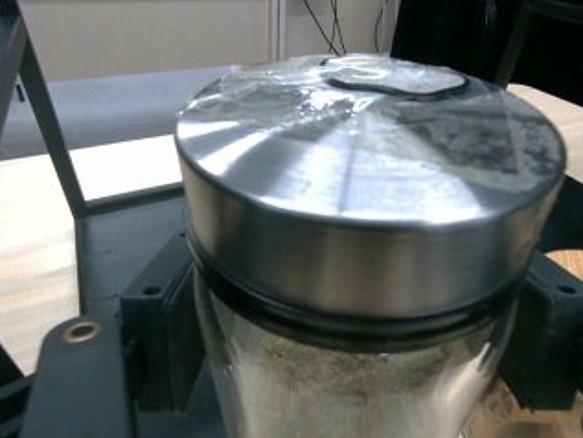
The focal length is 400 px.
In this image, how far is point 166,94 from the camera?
217.5 centimetres

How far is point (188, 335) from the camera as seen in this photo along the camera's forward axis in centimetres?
8.0

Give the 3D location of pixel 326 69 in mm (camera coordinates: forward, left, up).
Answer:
(78, -7, 30)

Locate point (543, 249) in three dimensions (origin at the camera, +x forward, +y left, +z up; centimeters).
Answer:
(27.2, -17.7, -2.1)

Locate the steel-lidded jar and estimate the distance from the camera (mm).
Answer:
[368, 238], 45 mm

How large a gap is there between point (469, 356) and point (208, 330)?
44mm

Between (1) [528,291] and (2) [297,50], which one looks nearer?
(1) [528,291]

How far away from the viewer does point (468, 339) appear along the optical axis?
0.058m

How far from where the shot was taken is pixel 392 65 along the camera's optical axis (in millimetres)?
80

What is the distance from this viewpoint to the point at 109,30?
1334mm

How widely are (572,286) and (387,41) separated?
5.547ft

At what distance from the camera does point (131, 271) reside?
0.244m

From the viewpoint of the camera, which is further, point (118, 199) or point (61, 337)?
point (118, 199)

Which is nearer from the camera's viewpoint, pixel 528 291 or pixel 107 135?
pixel 528 291

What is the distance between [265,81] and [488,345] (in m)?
0.059

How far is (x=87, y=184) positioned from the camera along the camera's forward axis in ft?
1.097

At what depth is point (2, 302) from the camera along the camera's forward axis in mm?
230

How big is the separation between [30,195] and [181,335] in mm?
304
